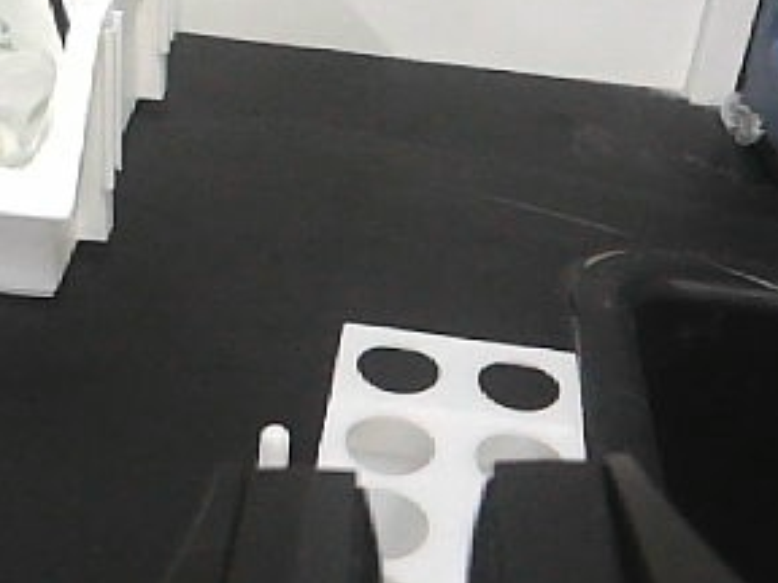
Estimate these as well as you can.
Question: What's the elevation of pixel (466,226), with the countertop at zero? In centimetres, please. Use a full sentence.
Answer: Relative to the countertop, the height of pixel (466,226) is 0 centimeters.

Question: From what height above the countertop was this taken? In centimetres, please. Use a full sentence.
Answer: The lens's height over the countertop is 32 centimeters.

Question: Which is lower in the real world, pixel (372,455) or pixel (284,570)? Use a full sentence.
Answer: Of pixel (372,455) and pixel (284,570), pixel (372,455) is lower.

